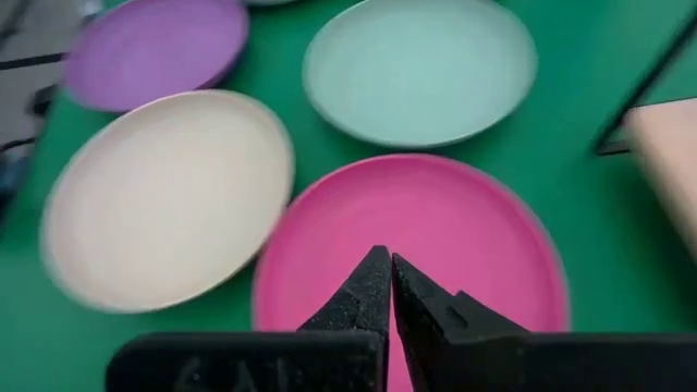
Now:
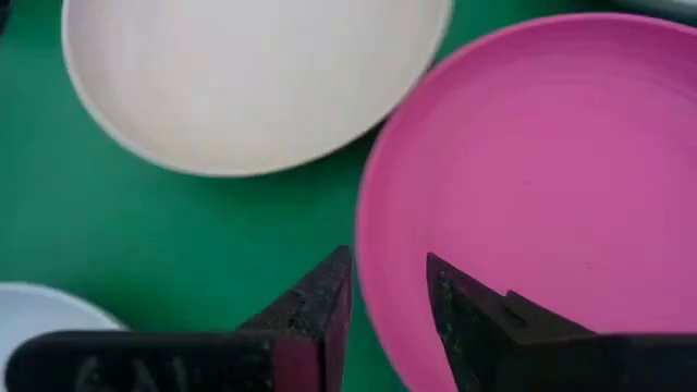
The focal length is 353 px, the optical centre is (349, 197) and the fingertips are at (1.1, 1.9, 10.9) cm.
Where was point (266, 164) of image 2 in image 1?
[190, 293]
